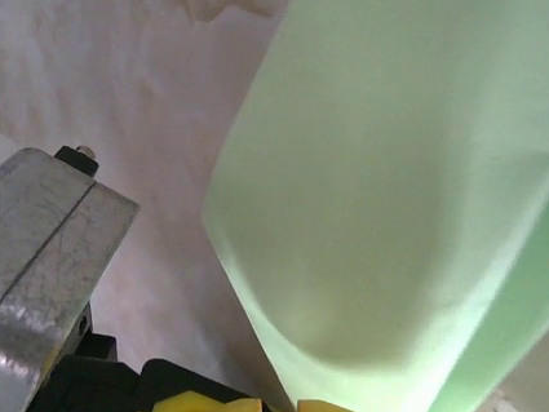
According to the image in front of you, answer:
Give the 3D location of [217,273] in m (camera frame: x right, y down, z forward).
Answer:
(-0.018, 0.022, 0.165)

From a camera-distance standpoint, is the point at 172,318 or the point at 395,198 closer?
the point at 395,198

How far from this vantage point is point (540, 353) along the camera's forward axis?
89 millimetres

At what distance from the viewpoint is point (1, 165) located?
0.084m

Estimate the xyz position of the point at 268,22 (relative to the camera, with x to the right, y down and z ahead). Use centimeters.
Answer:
(-0.2, -4.5, 12.9)

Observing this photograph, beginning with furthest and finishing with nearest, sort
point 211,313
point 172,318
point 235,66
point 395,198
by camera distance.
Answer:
point 172,318, point 211,313, point 235,66, point 395,198

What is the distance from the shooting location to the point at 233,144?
0.147 metres

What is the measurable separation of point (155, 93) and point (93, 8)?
54mm

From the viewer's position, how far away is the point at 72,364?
12.9 cm

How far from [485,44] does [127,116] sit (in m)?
0.140

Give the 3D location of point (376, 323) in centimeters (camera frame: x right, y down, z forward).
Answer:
(2.3, 2.7, 11.4)

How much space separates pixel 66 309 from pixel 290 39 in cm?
8.2

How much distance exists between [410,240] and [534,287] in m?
0.026

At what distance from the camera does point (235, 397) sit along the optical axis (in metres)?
0.139

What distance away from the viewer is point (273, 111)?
13.3cm

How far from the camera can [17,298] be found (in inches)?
2.74

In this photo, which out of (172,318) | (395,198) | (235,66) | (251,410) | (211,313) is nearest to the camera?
(251,410)

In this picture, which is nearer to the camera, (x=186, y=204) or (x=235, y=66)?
(x=235, y=66)

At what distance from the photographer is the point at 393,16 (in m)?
0.102

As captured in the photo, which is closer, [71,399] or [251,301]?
[71,399]

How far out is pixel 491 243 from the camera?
0.093 meters

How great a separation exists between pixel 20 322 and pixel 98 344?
4.18 inches

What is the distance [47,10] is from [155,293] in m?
0.142
